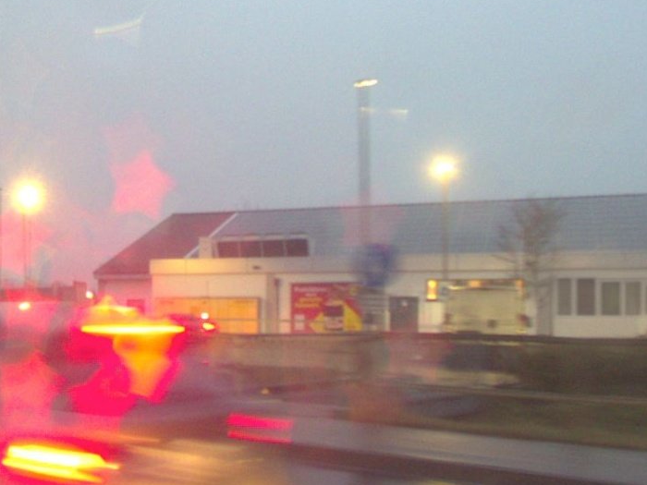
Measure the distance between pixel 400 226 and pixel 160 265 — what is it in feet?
147

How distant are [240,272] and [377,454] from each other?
115 ft

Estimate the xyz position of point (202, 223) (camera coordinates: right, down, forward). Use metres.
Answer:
(-8.52, -1.40, 65.67)

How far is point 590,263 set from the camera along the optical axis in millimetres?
43402

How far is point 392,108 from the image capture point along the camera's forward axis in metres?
12.4

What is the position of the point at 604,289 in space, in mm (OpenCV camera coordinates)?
(11457, 2021, 43331)

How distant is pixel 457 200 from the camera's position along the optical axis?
12.2 metres

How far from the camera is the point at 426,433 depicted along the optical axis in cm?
1199

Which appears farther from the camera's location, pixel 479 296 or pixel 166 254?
pixel 166 254

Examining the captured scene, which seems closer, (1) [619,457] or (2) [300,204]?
(1) [619,457]

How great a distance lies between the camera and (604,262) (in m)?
43.3

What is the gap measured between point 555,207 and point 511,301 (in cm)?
645

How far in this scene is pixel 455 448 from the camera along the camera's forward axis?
10.9 metres

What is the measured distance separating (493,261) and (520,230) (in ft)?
39.7

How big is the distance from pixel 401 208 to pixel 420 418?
2.57 m

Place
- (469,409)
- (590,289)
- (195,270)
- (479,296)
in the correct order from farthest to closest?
(195,270)
(590,289)
(479,296)
(469,409)

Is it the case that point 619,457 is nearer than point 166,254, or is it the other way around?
point 619,457

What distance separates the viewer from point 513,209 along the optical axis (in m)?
31.9

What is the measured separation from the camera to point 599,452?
10.5m

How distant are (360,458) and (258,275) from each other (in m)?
34.6

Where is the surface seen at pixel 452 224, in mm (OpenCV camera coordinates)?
(1516, -199, 12300)

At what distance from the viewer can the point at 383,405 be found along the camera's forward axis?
12.2 meters

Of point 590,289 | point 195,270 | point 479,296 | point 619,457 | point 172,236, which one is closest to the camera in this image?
point 619,457
